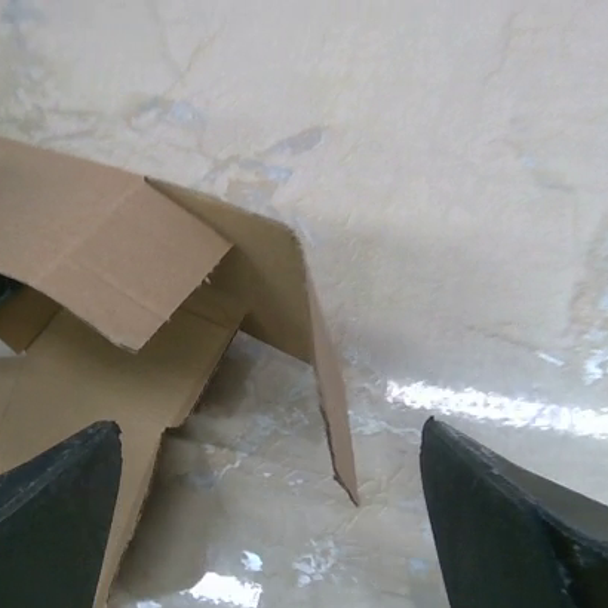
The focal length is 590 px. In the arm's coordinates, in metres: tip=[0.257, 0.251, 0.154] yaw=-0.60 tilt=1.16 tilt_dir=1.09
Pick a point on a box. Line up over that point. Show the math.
Box: at (146, 273)
Spot straight below the gripper: (344, 472)
Offset right in the picture ≈ -0.050 m
Offset up in the picture ≈ 0.060 m
Picture right, in the arm's axes = (cos(yaw), sin(yaw)) = (cos(-0.60), sin(-0.60)) = (0.825, -0.565)
Picture up, in the arm's axes = (-sin(yaw), cos(yaw)) = (0.565, 0.825)
Move = offset right * picture right + offset up * picture up = -0.050 * (0.825, -0.565) + 0.060 * (0.565, 0.825) = (-0.007, 0.078) m
Goal = tip + move = (0.257, 0.251) + (-0.007, 0.078) = (0.250, 0.329) m
Distance to move = sqrt((-0.007)^2 + 0.078^2) = 0.078 m
Lined up before moving (within 0.02 m)? 0.078 >= 0.02, so no
